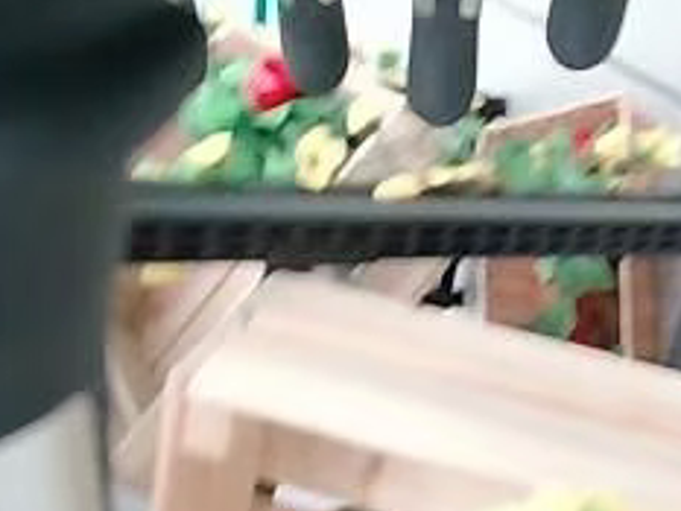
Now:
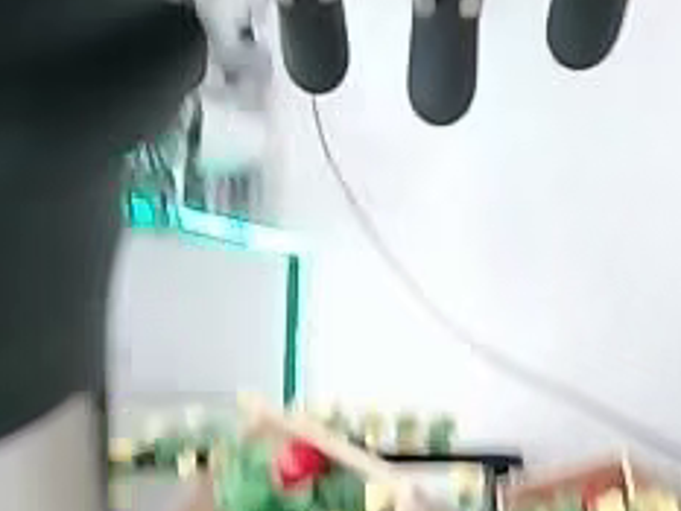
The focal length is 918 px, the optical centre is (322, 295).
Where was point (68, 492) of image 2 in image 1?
on the gripper
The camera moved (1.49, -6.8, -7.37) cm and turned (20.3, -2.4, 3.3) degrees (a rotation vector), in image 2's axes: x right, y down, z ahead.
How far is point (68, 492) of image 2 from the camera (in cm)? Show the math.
Same point in image 1: it moves with the camera, so can't triangulate
Depth by eye ≈ 8.9 cm
